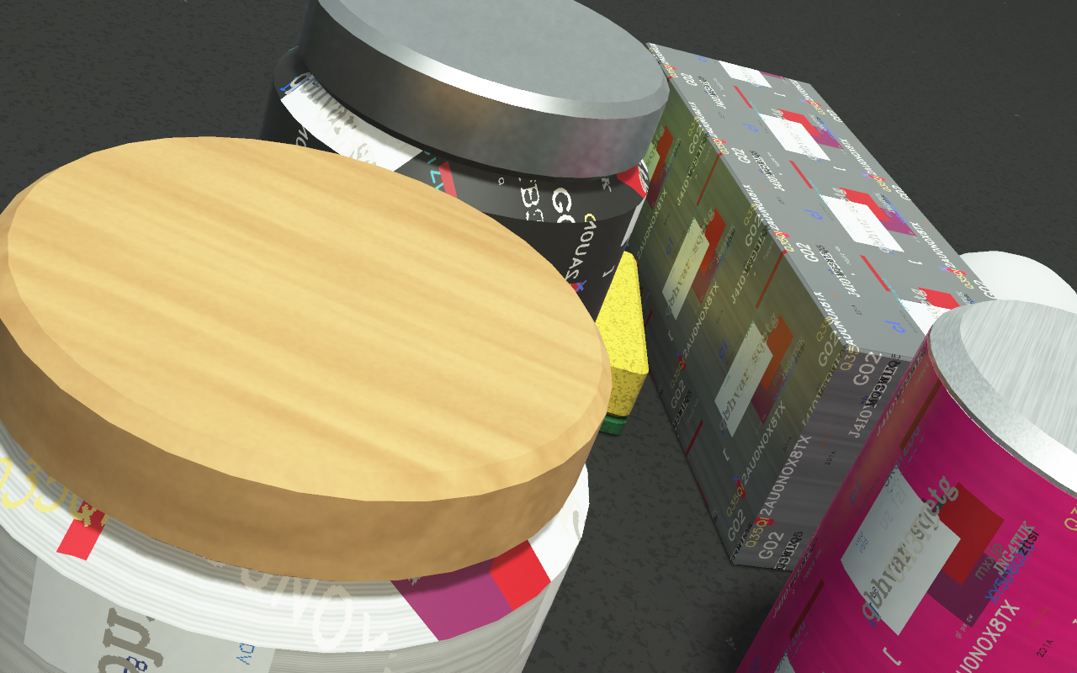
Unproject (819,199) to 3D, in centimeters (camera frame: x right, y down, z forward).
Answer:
(8.4, -4.1, 38.3)

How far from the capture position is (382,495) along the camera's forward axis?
4.96 inches

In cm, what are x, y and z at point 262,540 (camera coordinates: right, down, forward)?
(-2.7, 2.0, 12.6)

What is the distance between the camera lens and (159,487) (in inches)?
4.88

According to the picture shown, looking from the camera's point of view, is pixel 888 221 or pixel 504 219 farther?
pixel 888 221

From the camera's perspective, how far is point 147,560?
0.129 m

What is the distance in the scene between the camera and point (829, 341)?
1.027 ft

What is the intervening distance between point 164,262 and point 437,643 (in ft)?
0.172

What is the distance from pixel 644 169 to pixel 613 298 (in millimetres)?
153

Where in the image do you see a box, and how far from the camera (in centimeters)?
[777, 295], 34.1 centimeters

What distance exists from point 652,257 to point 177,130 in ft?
0.566

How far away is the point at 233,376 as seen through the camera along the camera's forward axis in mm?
132

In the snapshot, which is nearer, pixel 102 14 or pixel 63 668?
pixel 63 668

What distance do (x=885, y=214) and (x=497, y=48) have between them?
209 millimetres

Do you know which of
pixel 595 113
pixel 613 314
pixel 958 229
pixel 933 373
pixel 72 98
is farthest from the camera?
pixel 958 229

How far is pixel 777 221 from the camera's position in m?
0.357

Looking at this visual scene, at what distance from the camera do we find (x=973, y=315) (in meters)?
0.247

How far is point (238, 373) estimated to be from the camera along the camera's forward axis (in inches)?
5.20
